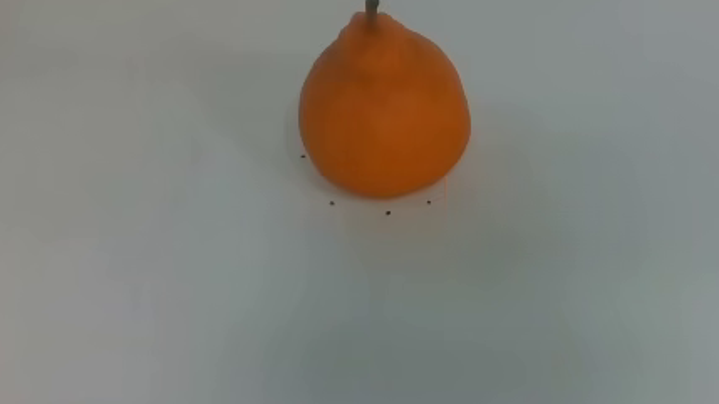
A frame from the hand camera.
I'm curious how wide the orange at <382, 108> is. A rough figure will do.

roughly 8 cm

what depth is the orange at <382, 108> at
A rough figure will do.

roughly 45 cm

